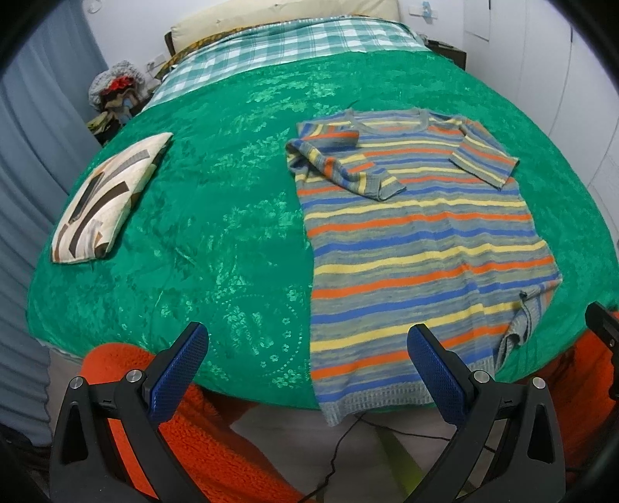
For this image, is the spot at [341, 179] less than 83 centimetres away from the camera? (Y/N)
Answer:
Y
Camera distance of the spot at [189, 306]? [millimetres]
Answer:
276 millimetres
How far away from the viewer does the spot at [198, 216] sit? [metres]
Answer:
0.36 metres
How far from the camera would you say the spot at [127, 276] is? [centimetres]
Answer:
33 centimetres
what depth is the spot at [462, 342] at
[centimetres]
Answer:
20 centimetres
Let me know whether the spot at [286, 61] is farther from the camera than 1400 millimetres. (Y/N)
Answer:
N
